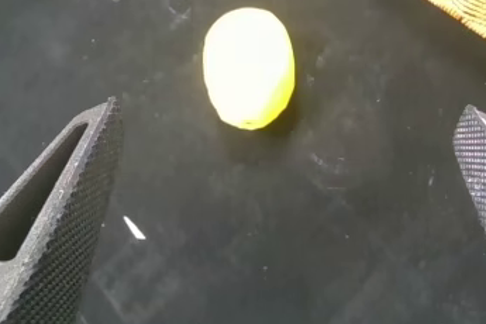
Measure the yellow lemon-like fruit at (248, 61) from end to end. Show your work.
Real size ≈ 8.2 cm
Opposite edges: (248, 9), (248, 128)
Apparent size = 128 - 9 = 119 px
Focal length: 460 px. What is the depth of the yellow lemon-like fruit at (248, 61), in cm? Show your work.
Distance = focal length * real size / apparent size = 460 * 8.2 / 119 = 31.7 cm
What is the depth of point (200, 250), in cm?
30.7
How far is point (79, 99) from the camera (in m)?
0.362
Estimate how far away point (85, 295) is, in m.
0.312
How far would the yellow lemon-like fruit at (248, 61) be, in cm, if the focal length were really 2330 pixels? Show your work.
Distance = focal length * real size / apparent size = 2330 * 8.2 / 119 = 160.6 cm
